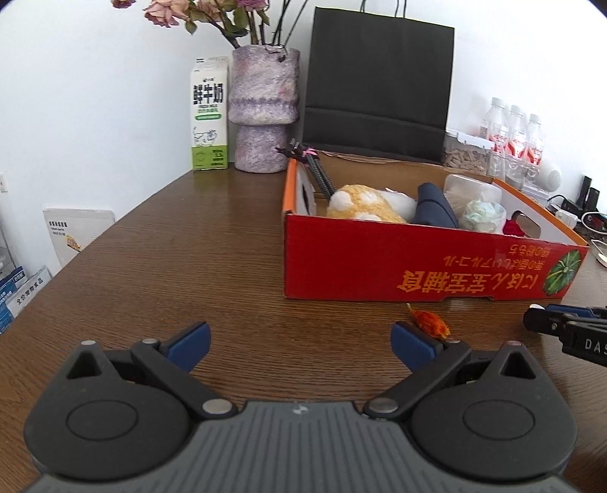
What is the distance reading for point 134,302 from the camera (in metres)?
0.199

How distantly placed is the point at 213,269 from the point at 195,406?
0.197 meters

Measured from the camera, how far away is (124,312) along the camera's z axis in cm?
18.8

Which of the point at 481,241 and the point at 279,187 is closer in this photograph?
the point at 481,241

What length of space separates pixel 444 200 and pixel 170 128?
24.08 inches

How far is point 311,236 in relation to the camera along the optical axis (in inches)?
7.22

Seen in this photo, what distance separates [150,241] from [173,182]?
22.4 centimetres

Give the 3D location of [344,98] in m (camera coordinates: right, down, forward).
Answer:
(0.073, -0.266, 0.429)

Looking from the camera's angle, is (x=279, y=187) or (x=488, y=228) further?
(x=279, y=187)

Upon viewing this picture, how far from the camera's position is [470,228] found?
0.271 metres

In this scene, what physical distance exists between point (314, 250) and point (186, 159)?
56.3 cm

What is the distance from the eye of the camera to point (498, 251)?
0.608ft

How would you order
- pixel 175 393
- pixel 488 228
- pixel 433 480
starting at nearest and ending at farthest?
pixel 433 480
pixel 175 393
pixel 488 228

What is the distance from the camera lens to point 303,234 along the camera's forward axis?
0.599ft

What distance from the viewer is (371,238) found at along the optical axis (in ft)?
0.598

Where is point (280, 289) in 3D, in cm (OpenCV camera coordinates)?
(-1.6, 2.9, 22.7)

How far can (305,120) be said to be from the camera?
1.490 feet

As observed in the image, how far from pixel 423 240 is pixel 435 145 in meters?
0.353

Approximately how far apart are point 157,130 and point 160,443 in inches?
28.30

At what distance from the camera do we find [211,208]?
0.363 meters

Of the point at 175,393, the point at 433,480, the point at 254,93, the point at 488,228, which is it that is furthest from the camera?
the point at 254,93

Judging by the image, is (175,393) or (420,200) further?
(420,200)

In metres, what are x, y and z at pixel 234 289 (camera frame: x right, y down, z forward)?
(-0.054, 0.029, 0.224)
